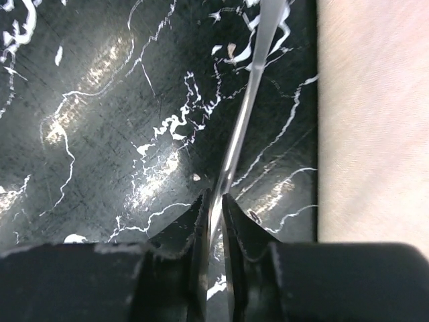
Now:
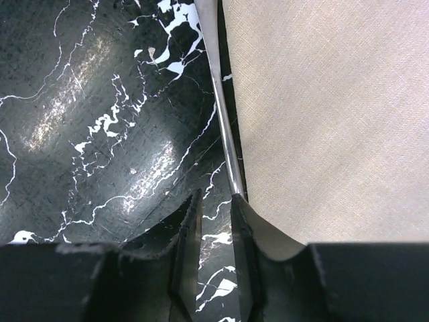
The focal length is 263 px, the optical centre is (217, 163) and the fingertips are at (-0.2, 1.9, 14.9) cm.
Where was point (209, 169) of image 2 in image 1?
[279, 179]
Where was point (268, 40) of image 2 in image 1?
[368, 40]
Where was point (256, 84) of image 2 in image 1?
[349, 89]
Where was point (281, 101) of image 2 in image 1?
[372, 109]
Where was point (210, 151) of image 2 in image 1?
[282, 160]
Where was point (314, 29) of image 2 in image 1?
[416, 29]
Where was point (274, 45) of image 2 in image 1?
[373, 47]
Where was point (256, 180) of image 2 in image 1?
[333, 193]
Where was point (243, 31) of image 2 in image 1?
[344, 29]
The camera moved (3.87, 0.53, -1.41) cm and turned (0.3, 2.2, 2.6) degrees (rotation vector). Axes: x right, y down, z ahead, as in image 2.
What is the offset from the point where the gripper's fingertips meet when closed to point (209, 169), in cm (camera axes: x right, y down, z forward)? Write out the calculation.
Match in image 1: (279, 179)
Lens distortion: small
Corrected for the turn = (279, 179) rotated by (-0.3, -2.2, -2.6) degrees = (269, 178)
Parallax in x = 269 - 209 = 60 px
Pixels from centre = 269 - 217 = 52 px
Depth = (focal length · move right - pixels from centre · move ahead) / parallax = (263 · 3.87 - 52 · (-1.41)) / 60 = (1017.81 - (-73.32)) / 60 = 1091.13 / 60 = 18.2 cm
Right of the camera = (x - centre x) · depth / focal length = (209 - 217) · 18.2 / 263 = -0.6 cm
Down from the camera = (y - centre y) · depth / focal length = (169 - 163) · 18.2 / 263 = 0.4 cm
From the fingertips = (right, down, depth) - fingertips = (-0.6, 0.4, 18.2) - (-0.2, 1.9, 14.9) = (-0.4, -1.5, 3.3) cm
Between the fingers? no
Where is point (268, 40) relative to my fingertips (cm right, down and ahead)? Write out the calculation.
Match in image 1: (368, 40)
Lens distortion: small
Corrected for the turn = (368, 40) rotated by (-0.3, -2.2, -2.6) degrees = (349, 38)
Parallax in x = 349 - 268 = 81 px
Pixels from centre = 349 - 217 = 132 px
Depth = (focal length · move right - pixels from centre · move ahead) / parallax = (263 · 3.87 - 132 · (-1.41)) / 81 = (1017.81 - (-186.12)) / 81 = 1203.93 / 81 = 14.9 cm
Right of the camera = (x - centre x) · depth / focal length = (268 - 217) · 14.9 / 263 = 2.9 cm
Down from the camera = (y - centre y) · depth / focal length = (40 - 163) · 14.9 / 263 = -7.0 cm
From the fingertips = (right, down, depth) - fingertips = (2.9, -7.0, 14.9) - (-0.2, 1.9, 14.9) = (3.1, -8.9, 0.0) cm
Between the fingers? no
